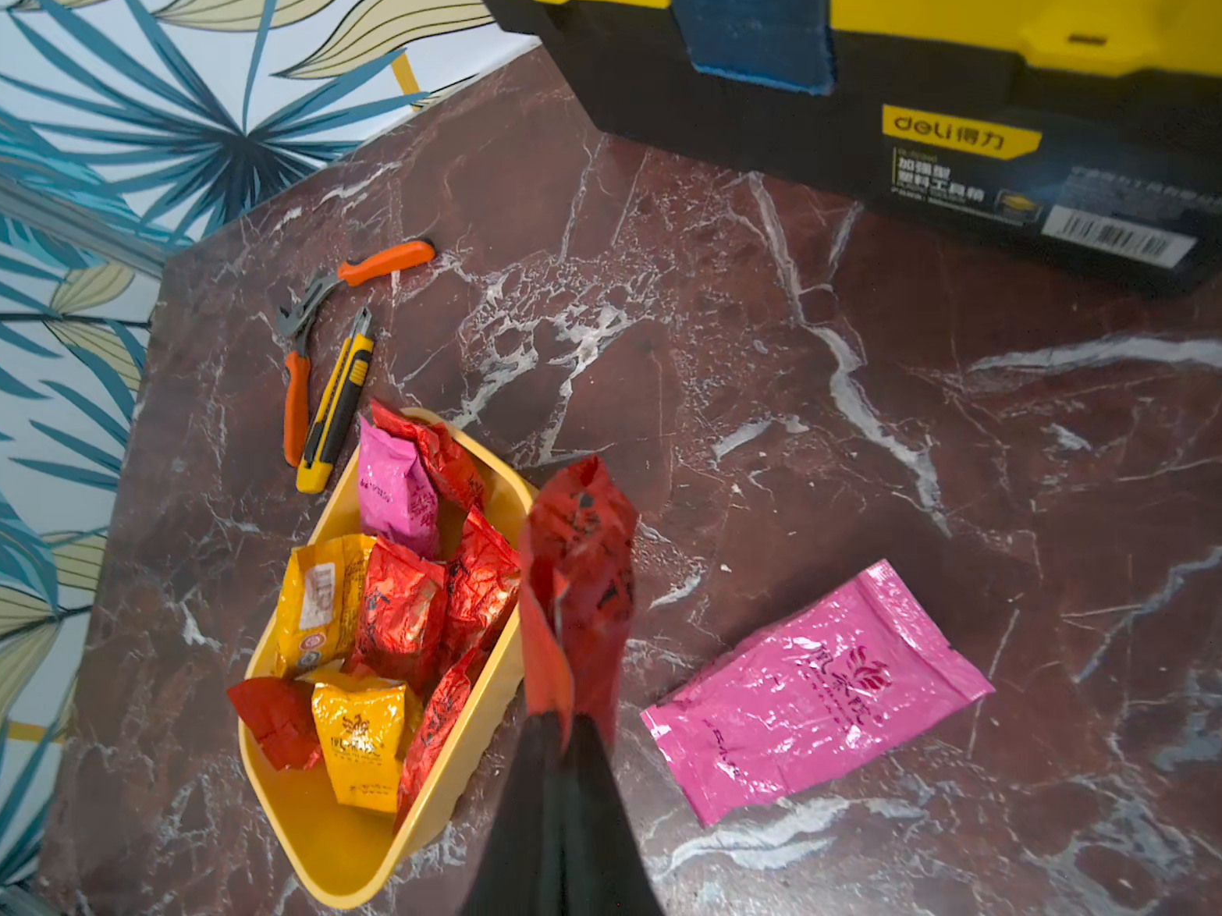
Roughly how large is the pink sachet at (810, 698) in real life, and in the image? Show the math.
True size ≈ 13.6 cm
Edges: (675, 777), (936, 626)
Size in pixels = sqrt((936 - 675)^2 + (777 - 626)^2) = 302 px
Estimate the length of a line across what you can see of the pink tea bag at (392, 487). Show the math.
True size ≈ 4.7 cm
Edges: (359, 489), (432, 486)
Size in pixels = sqrt((432 - 359)^2 + (489 - 486)^2) = 73 px
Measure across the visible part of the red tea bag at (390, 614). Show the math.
True size ≈ 5.2 cm
Edges: (361, 609), (442, 624)
Size in pixels = sqrt((442 - 361)^2 + (624 - 609)^2) = 82 px
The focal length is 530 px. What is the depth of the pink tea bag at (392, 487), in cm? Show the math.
Distance from the camera = focal length * true size / size in pixels = 530 * 4.7 / 73 = 34.1 cm
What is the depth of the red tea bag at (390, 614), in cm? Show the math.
Distance from the camera = focal length * true size / size in pixels = 530 * 5.2 / 82 = 33.6 cm
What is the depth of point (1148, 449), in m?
0.211
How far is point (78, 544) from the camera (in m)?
0.672
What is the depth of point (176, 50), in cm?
49.2
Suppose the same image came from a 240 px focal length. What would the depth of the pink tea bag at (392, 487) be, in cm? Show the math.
Distance from the camera = focal length * true size / size in pixels = 240 * 4.7 / 73 = 15.5 cm
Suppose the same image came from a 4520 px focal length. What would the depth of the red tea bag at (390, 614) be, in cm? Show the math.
Distance from the camera = focal length * true size / size in pixels = 4520 * 5.2 / 82 = 286.6 cm
